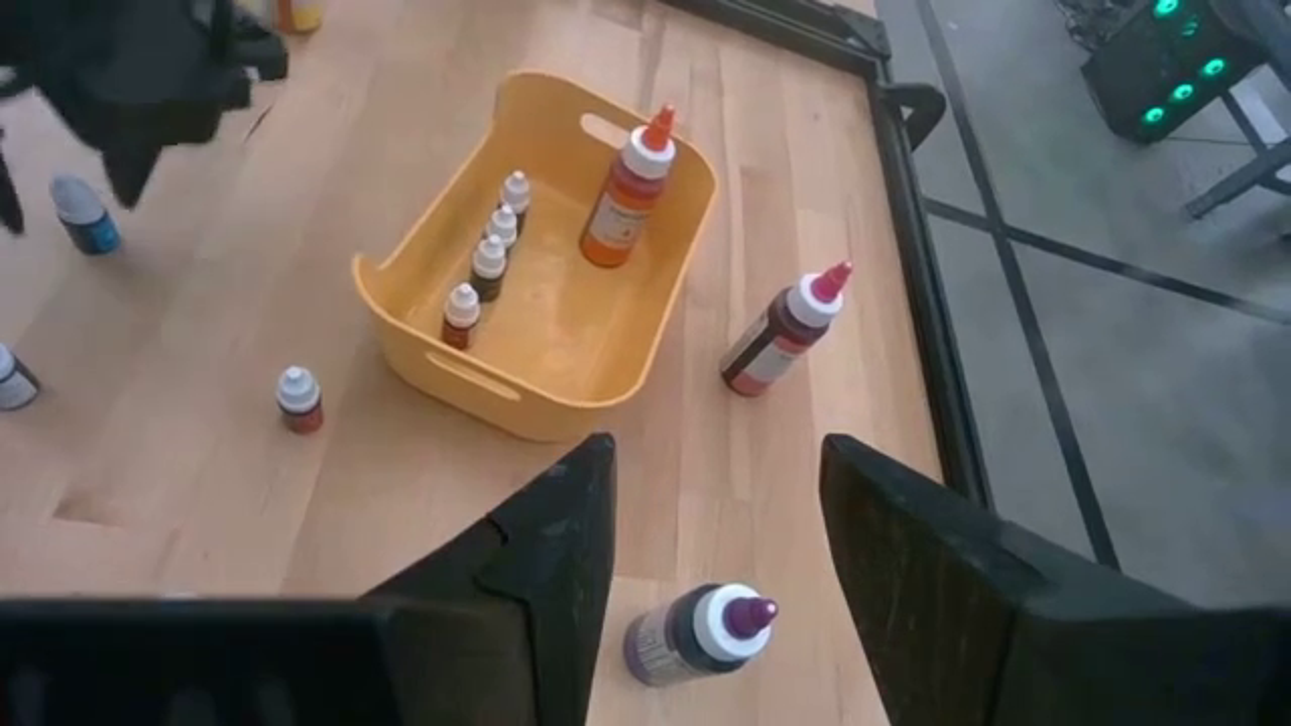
<question>The orange-topped bottle seen at (638,172) is the goal; which way does the purple-capped bottle seen at (700,636) move relative to the camera: farther or closer?</question>
<answer>farther</answer>
<question>Is the width of the orange-topped bottle seen at (638,172) shorter than 1 cm?</question>
<answer>no</answer>
<question>Tell me whether the orange-topped bottle seen at (638,172) needs to go down or up in the image to reach the red-topped bottle seen at (803,309).</question>
<answer>down</answer>
<question>how far and which way, in camera directions (left/right, up/down, forward/back), is the red-topped bottle seen at (803,309) from the purple-capped bottle seen at (700,636)?</question>
<answer>6.5 cm to the right; 13.5 cm up; 10.2 cm forward</answer>
<question>Is the red-topped bottle seen at (803,309) less than 6 cm wide from edge to edge?</question>
<answer>yes</answer>
